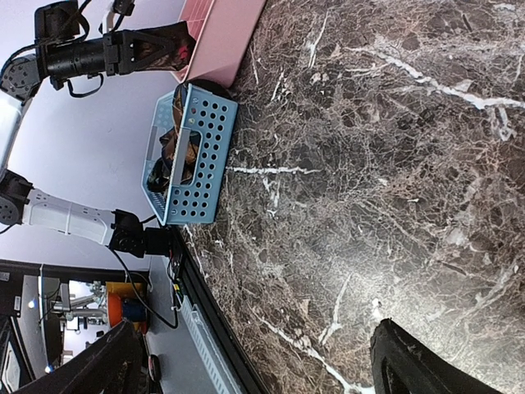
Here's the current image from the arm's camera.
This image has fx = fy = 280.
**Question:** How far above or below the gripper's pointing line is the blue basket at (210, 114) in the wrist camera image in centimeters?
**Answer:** Up 2.7 cm.

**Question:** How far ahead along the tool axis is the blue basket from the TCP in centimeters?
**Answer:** Approximately 33.8 cm.

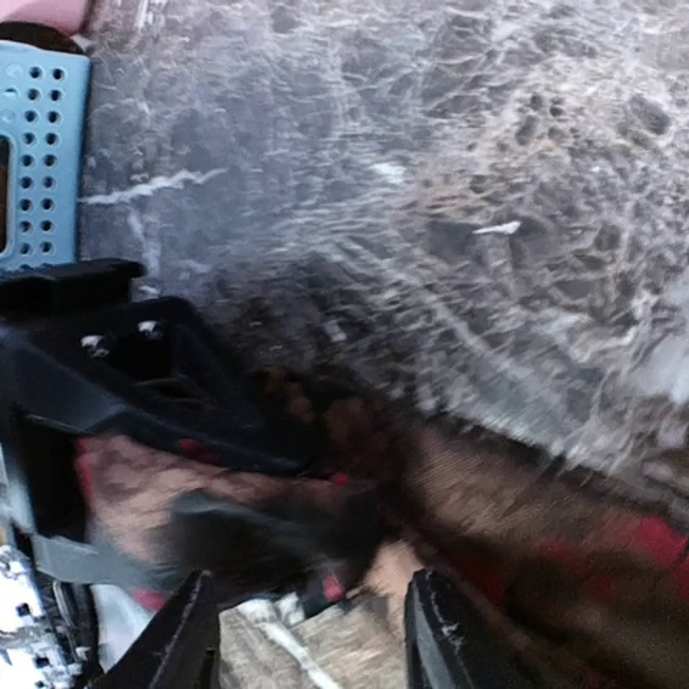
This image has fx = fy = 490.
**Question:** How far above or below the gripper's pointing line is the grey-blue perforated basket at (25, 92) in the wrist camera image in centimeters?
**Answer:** Up 12.5 cm.

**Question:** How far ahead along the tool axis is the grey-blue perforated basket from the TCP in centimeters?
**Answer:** Approximately 23.0 cm.

